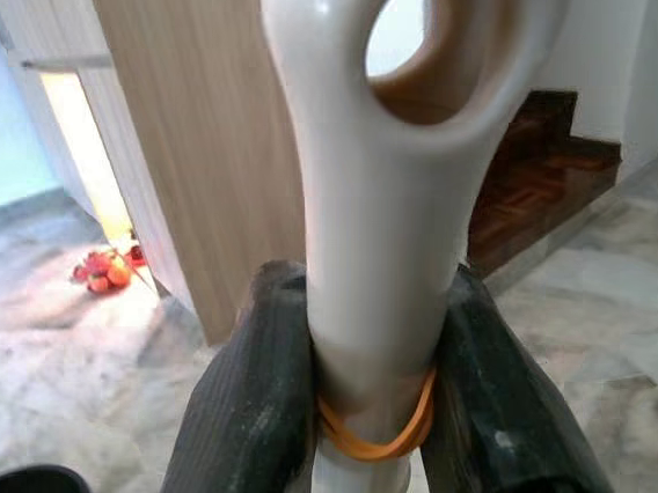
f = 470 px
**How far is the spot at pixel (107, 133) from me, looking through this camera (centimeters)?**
131.2 cm

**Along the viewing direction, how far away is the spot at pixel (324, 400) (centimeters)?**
7.4 cm

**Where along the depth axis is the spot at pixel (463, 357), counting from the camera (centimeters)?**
6.0 cm

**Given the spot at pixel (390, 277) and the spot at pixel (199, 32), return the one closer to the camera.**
the spot at pixel (390, 277)

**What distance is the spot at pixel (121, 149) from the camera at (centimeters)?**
125.5 cm

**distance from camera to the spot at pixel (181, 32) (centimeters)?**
103.4 cm

